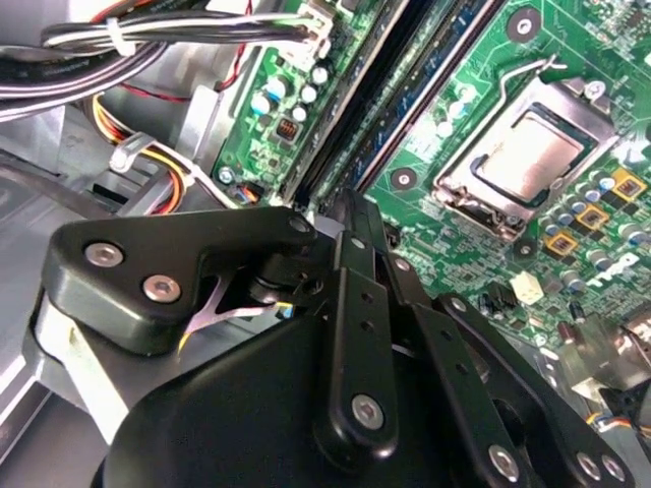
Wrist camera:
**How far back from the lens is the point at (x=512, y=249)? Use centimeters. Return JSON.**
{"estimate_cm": 20.7}

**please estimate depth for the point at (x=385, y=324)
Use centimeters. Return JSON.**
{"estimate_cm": 8.9}

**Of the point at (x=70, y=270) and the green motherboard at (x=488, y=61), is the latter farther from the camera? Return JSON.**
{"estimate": true}

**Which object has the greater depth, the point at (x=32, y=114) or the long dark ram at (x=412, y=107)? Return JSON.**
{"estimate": "long dark ram at (x=412, y=107)"}

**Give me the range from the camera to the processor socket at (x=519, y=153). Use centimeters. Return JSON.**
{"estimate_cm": 17.0}

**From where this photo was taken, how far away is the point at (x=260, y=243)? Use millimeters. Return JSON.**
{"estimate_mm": 105}

